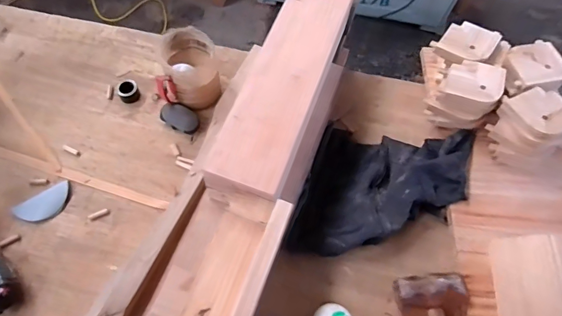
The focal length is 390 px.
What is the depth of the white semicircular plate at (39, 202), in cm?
78.4
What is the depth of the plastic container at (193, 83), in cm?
85.3
